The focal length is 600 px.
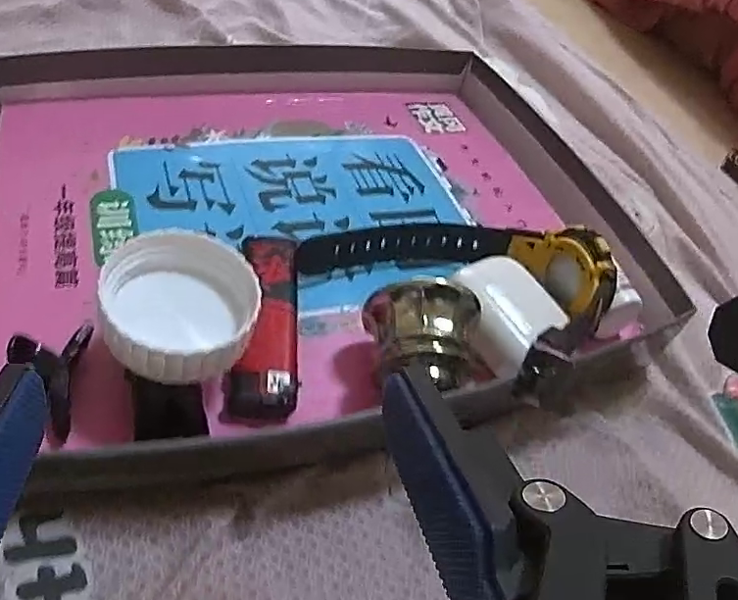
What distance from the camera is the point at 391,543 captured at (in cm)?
19.6

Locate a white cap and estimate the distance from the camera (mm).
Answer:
(175, 304), 179 mm

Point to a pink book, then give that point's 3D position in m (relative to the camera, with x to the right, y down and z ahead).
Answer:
(51, 170), at (-0.146, -0.059, 0.247)

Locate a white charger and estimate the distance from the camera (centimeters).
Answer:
(508, 309), 23.7 centimeters

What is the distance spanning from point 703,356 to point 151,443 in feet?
0.907

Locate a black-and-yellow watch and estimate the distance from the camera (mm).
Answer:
(572, 258), 249 mm

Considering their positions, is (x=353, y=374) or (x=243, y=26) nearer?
(x=353, y=374)

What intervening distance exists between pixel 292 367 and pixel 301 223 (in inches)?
3.34

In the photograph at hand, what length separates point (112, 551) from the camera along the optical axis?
0.527 ft

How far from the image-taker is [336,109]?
0.341 meters

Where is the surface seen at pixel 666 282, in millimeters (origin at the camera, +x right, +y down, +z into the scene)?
(147, -3, 270)

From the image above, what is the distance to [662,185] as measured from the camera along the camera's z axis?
1.306 ft

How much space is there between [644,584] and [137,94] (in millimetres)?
318

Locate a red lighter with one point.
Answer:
(268, 326)

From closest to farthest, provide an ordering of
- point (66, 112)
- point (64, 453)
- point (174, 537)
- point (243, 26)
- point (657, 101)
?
point (64, 453), point (174, 537), point (66, 112), point (243, 26), point (657, 101)

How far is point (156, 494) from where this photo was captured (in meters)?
0.176

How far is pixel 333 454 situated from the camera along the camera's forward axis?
0.640 feet

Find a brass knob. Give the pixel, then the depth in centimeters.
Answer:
[425,326], 20.0 centimeters

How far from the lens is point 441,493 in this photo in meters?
0.094

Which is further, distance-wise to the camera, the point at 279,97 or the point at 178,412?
the point at 279,97

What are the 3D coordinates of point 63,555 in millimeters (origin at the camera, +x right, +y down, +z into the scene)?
(-85, 80, 153)

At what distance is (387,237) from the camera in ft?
0.844

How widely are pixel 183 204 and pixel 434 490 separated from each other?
0.653 ft
